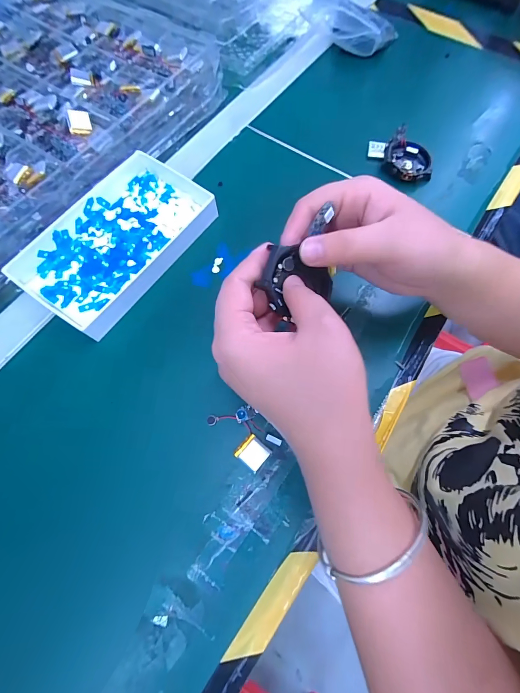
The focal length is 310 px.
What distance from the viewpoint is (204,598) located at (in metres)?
0.21

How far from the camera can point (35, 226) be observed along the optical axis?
0.31m

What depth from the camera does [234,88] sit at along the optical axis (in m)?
0.40

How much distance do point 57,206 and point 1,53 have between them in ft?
0.80

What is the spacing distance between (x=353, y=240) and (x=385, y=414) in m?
0.15

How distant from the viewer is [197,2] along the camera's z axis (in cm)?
38.6

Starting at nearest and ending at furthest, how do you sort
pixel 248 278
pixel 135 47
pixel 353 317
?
pixel 248 278, pixel 353 317, pixel 135 47

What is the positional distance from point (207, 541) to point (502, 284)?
285mm

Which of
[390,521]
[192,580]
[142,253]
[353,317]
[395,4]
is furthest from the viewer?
[395,4]

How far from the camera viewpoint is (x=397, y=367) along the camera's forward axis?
0.861 feet

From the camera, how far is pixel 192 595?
215 millimetres

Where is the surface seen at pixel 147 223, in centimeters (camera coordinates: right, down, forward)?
(-11.0, -12.2, 32.5)

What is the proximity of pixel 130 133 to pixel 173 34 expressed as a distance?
135 mm

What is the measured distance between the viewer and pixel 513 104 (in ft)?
1.25

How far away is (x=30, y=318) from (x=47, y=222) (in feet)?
0.30

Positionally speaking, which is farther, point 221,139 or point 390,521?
point 221,139

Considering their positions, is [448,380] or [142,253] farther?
[448,380]

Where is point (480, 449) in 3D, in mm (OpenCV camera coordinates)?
(186, 86, 246)

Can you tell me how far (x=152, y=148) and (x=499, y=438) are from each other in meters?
0.44

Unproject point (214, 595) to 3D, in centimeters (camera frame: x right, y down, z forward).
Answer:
(-3.0, 17.4, 21.5)

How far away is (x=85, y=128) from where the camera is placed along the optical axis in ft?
1.08

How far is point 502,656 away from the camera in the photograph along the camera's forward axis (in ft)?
0.46

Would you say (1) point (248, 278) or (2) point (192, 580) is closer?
(1) point (248, 278)
